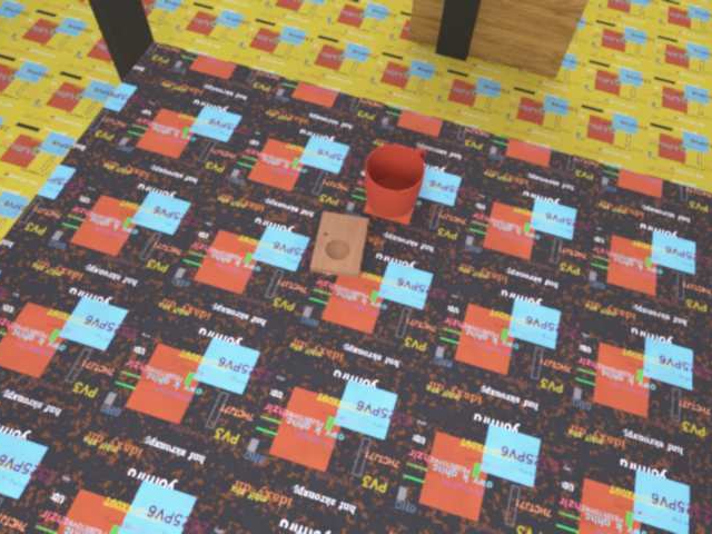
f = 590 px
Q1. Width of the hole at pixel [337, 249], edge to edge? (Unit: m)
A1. Approx. 0.034 meters.

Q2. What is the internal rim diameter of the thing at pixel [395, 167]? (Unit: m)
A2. Approx. 0.082 meters.

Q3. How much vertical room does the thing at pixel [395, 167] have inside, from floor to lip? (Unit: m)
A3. Approx. 0.068 meters.

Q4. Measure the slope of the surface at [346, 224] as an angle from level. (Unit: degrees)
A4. Approx. 0°.

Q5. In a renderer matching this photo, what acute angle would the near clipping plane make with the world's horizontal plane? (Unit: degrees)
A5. Approx. 30°.

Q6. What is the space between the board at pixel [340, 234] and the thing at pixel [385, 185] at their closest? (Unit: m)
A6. Approx. 0.019 meters.

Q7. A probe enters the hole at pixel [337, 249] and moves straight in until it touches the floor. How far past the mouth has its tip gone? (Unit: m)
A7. Approx. 0.009 meters.

